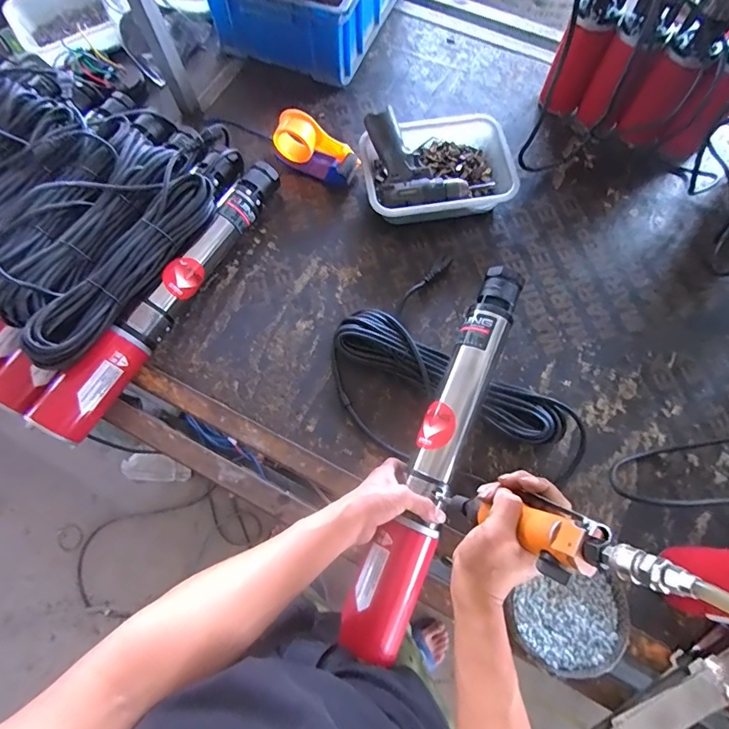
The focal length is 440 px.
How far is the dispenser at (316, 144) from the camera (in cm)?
77.3
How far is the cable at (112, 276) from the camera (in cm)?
62.8
